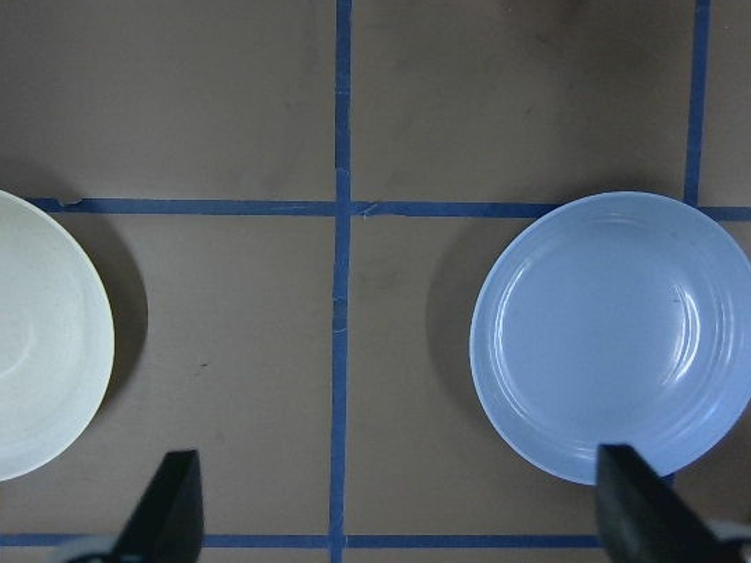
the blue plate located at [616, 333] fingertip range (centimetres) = 34
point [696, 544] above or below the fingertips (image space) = below
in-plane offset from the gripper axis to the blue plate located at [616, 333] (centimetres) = right by 18, down by 5
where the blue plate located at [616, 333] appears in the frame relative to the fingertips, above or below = above
